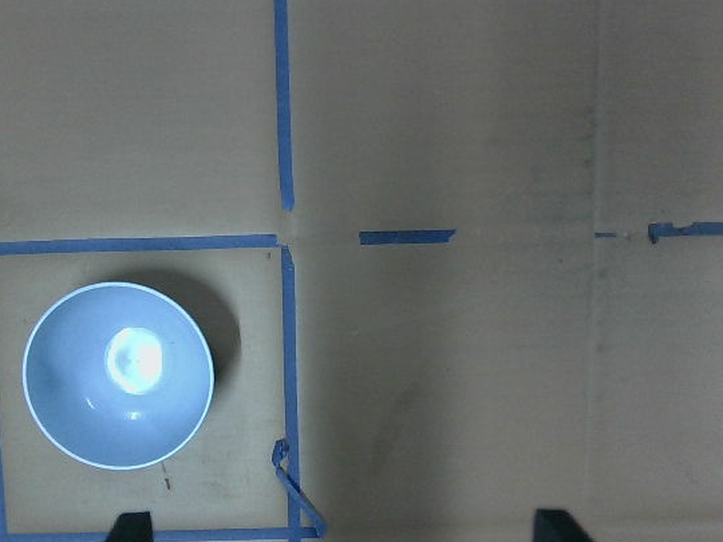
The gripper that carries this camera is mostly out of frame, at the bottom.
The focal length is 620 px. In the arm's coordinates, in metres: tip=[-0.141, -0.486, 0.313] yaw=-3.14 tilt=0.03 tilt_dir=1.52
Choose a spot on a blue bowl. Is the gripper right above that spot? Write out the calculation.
Blue bowl: pixel (117, 359)
Where the gripper would land: (315, 314)
Offset right in the picture ≈ -0.155 m
Offset up in the picture ≈ -0.034 m
Picture right, in the arm's axes = (cos(yaw), sin(yaw)) = (cos(-3.14), sin(-3.14)) = (-1.000, -0.002)
Picture up, in the arm's axes = (-sin(yaw), cos(yaw)) = (0.002, -1.000)
Move = offset right × picture right + offset up × picture up = -0.155 × (-1.000, -0.002) + (-0.034) × (0.002, -1.000) = (0.155, 0.034) m
New position = tip + move = (-0.141, -0.486) + (0.155, 0.034) = (0.014, -0.452) m
Length of the move = √(0.155² + 0.034²) = 0.159 m
Lined up (within 0.02 m)? 0.159 ≥ 0.02, so no
